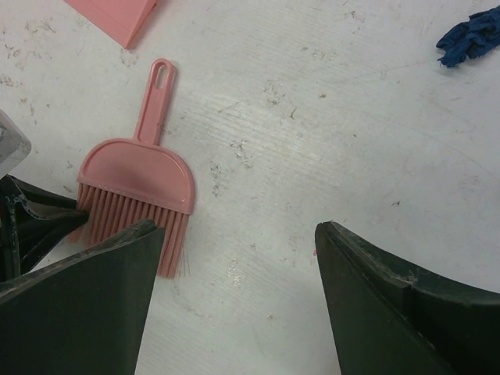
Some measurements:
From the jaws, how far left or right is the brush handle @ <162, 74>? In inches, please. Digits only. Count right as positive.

-2.9

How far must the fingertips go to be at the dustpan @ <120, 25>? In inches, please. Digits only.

11.2

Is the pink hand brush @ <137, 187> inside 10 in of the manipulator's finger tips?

yes

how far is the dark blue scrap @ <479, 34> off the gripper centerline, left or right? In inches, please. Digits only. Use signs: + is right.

6.9

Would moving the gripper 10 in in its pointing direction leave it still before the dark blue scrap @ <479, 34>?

no

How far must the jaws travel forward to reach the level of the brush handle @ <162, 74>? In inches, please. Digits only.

8.2

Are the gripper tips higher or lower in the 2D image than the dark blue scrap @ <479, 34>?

lower

